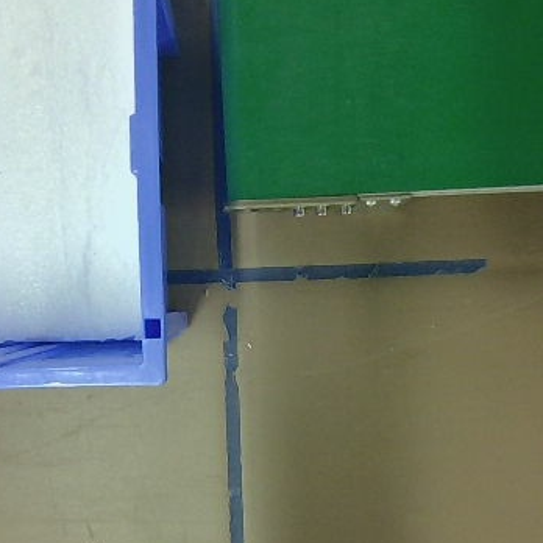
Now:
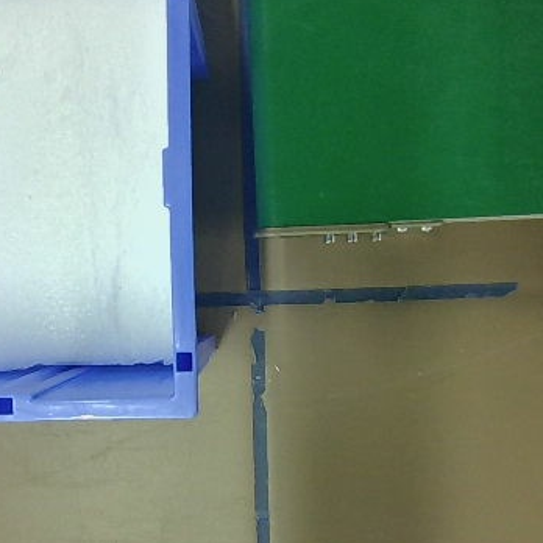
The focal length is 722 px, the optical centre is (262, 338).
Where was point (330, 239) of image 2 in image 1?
[299, 213]
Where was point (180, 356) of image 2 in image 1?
[148, 323]
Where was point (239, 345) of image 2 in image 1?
[211, 322]
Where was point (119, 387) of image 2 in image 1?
[88, 358]
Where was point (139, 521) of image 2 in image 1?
[112, 500]
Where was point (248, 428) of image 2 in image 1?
[221, 405]
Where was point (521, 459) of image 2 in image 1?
[492, 434]
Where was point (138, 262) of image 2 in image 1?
[108, 237]
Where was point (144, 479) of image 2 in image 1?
[116, 458]
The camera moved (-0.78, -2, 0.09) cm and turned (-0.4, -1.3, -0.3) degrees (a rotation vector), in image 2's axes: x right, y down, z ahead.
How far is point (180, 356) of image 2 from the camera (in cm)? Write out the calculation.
Same point in image 1: (148, 323)
Lens distortion: small
Corrected for the turn = (148, 323) rotated by (0.4, 1.3, 0.3) degrees = (165, 317)
Shift in y = 317 − 356 = -39 px
Pixels from centre = 317 − 338 = -21 px
Depth = (focal length × move down − pixels from centre × move ahead) / shift = (722 × (-2) − (-21) × 0.09) / (-39) = (-1444 − (-1.89)) / (-39) = -1442.11 / (-39) = 37.0 cm
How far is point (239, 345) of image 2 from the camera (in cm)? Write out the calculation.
Same point in image 1: (211, 322)
Lens distortion: small
Corrected for the turn = (211, 322) rotated by (0.4, 1.3, 0.3) degrees = (228, 317)
Shift in y = 317 − 345 = -28 px
Pixels from centre = 317 − 338 = -21 px
Depth = (focal length × move down − pixels from centre × move ahead) / shift = (722 × (-2) − (-21) × 0.09) / (-28) = (-1444 − (-1.89)) / (-28) = -1442.11 / (-28) = 51.5 cm
